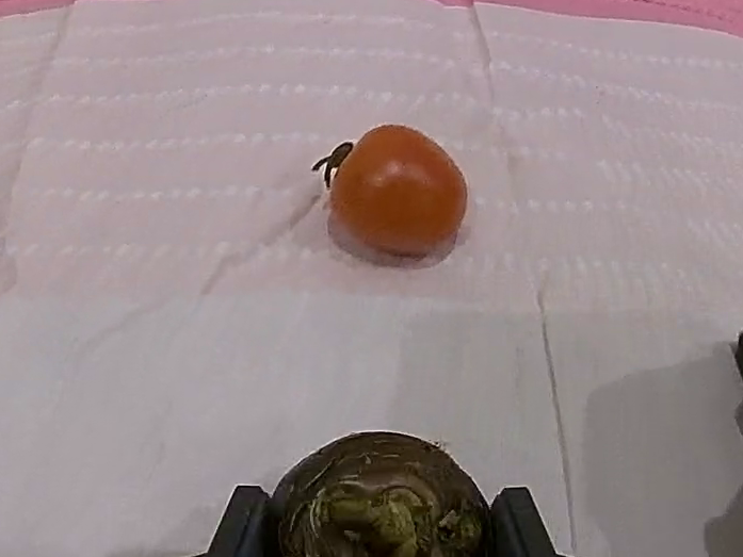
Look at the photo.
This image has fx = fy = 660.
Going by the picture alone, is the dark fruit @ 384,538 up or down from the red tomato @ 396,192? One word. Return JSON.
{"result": "down"}
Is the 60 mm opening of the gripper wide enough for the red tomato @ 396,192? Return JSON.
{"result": true}
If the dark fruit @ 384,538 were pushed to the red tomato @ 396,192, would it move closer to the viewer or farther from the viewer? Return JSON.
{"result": "farther"}
